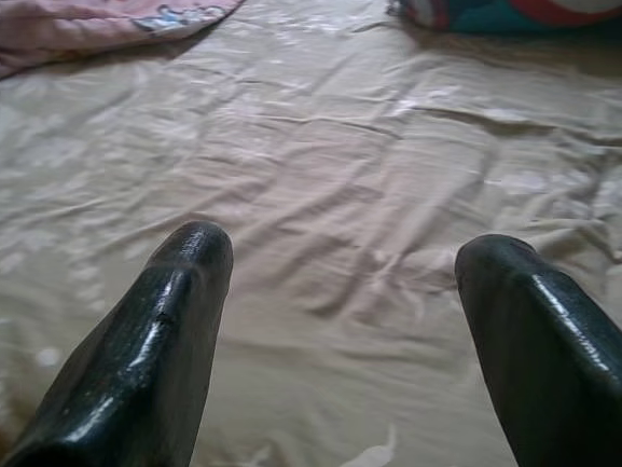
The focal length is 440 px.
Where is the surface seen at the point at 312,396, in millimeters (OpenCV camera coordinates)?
(1, 147, 393)

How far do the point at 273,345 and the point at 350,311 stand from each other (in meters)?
0.087

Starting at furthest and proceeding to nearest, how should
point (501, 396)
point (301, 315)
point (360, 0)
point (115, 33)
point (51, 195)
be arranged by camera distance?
point (360, 0), point (115, 33), point (51, 195), point (301, 315), point (501, 396)

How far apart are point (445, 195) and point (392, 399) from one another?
0.283 m

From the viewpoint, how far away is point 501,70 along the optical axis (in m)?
0.766

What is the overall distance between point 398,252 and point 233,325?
201mm

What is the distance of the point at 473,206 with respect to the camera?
553 mm

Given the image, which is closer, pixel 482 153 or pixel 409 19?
pixel 482 153

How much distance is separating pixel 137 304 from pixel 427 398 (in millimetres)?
377

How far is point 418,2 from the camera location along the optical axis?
0.830 metres

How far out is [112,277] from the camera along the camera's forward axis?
479mm

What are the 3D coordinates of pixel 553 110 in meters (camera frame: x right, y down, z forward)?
(0.389, -0.197, 0.686)

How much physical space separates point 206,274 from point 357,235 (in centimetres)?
44.1

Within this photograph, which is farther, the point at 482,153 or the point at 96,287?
the point at 482,153

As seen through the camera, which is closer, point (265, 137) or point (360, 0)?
point (265, 137)

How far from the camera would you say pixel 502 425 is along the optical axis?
0.082 m

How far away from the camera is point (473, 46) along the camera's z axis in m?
0.817

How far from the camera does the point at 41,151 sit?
0.616m

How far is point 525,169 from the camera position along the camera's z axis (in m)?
0.602

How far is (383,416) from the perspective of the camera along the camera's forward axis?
38.2cm

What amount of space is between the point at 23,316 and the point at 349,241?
35.7 centimetres

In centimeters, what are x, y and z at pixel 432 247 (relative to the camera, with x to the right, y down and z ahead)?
(14.1, 1.7, 50.4)

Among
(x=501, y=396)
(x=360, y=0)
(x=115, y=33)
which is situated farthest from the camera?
(x=360, y=0)
